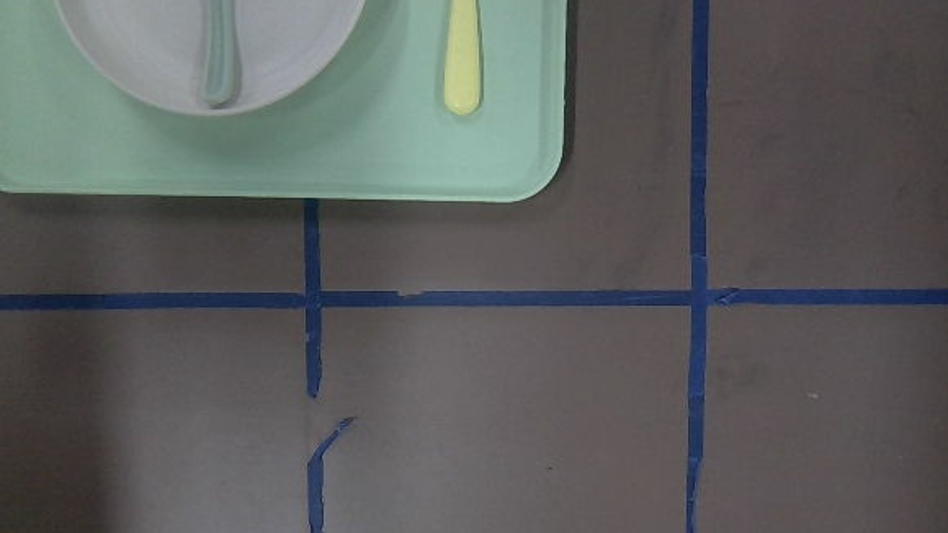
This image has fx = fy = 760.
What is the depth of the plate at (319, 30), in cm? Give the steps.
True size ≈ 17.4 cm
Edges: (62, 24), (355, 24)
Apparent size = 355 - 62 = 293 px
Depth = focal length * true size / apparent size = 760 * 17.4 / 293 = 45.1 cm
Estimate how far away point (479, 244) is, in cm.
47.5
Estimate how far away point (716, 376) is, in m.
0.47
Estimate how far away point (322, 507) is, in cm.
48.5
